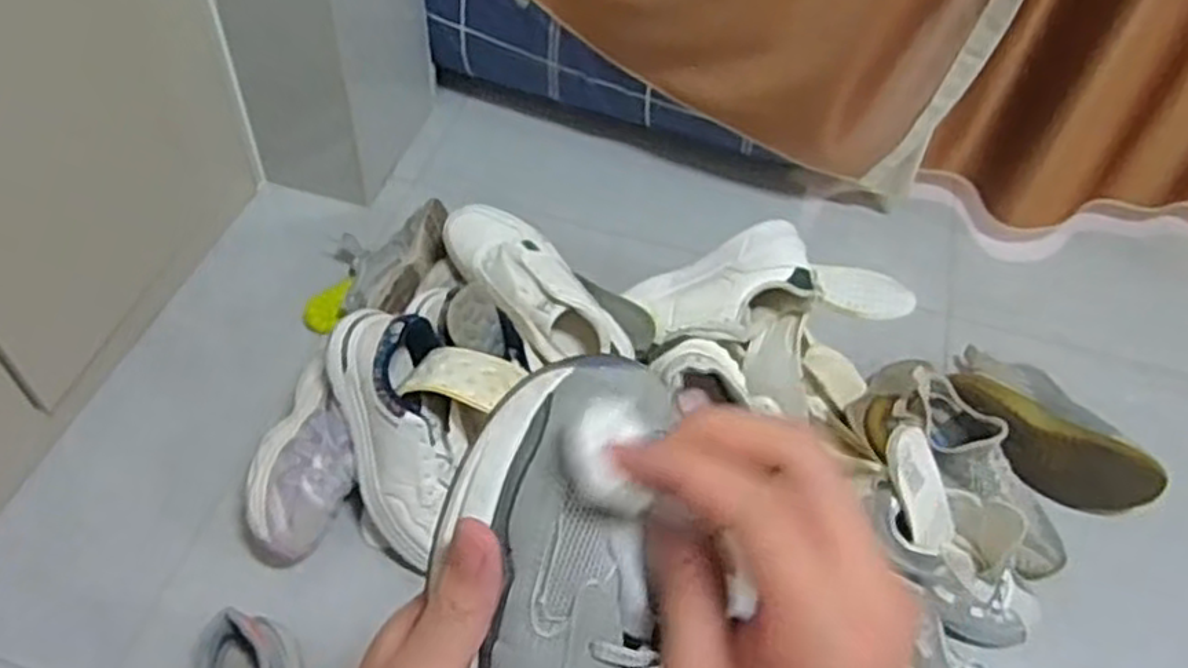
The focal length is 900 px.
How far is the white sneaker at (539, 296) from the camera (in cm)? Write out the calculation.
Edges: (448, 214), (634, 357)
Physical span parallel to the image plane ≈ 28.3 cm
Apparent span = √((634 − 448)² + (357 − 214)²) = 235 px
Depth = focal length × physical span ÷ apparent span = 900 × 28.3 ÷ 235 = 108.4 cm
